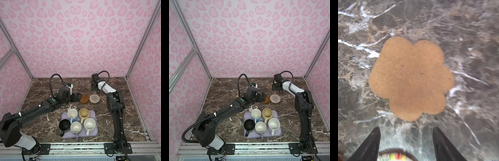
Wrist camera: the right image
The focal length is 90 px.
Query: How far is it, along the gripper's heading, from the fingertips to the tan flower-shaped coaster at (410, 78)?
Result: 0.062 metres
